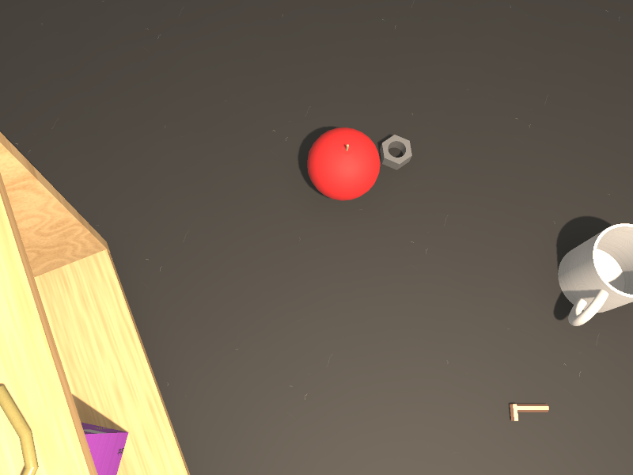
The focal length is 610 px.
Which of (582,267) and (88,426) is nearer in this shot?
(88,426)

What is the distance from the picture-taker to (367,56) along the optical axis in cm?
74.9

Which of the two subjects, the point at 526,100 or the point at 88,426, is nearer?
the point at 88,426

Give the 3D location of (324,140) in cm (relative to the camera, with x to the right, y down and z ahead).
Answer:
(0.9, -10.2, 64.1)

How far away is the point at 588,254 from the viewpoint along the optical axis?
2.009ft

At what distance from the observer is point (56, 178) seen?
68.3 centimetres

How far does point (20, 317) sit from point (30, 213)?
0.194 m

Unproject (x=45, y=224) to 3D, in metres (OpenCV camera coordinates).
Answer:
(-0.238, -0.011, 0.538)

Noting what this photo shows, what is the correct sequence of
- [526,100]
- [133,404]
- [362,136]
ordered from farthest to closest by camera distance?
[526,100] > [362,136] > [133,404]

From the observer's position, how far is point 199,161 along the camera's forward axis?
69.7 centimetres

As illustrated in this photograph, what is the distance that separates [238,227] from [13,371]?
36.2 centimetres

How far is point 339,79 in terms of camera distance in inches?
29.04

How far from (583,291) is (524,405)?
0.436 ft

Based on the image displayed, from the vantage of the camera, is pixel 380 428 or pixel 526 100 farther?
pixel 526 100

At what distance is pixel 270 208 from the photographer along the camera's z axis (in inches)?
26.96

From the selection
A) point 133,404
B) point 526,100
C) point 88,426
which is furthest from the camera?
point 526,100

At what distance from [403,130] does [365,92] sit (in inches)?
2.57

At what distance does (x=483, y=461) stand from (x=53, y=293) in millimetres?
471

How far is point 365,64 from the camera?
746mm

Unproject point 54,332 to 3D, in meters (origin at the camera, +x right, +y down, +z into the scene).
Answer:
(-0.265, 0.096, 0.621)

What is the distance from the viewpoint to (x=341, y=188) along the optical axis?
63.9 centimetres

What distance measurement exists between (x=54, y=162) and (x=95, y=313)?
7.30 inches

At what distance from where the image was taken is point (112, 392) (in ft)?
1.989
